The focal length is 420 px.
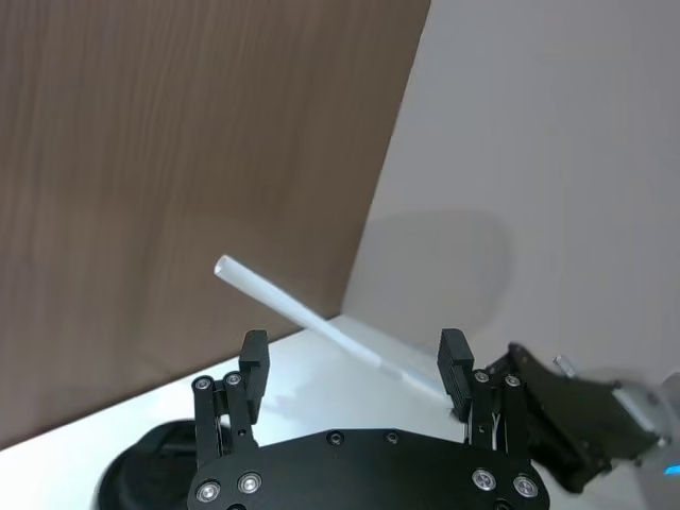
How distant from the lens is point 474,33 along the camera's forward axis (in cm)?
62.8

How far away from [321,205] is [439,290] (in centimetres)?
27.7

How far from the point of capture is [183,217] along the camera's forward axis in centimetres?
40.1

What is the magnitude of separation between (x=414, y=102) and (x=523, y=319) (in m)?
0.400

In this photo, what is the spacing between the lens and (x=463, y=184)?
0.688 meters

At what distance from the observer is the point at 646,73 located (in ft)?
1.748

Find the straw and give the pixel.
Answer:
(302, 310)

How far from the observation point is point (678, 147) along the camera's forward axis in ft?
1.748

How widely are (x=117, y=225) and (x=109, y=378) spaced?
152 mm

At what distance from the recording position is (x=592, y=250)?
1.996 feet

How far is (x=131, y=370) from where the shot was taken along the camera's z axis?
1.347 ft

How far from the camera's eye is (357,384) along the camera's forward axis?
562mm

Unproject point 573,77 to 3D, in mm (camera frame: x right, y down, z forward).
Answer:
(324, -250, 574)

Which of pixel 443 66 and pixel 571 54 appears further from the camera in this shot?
pixel 443 66

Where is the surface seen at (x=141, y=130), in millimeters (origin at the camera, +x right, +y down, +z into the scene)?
(-159, -102, 334)

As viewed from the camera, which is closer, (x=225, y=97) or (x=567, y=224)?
(x=225, y=97)

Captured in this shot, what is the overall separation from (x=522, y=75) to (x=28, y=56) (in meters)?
0.595

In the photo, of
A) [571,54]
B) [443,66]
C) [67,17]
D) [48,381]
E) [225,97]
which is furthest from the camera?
[443,66]
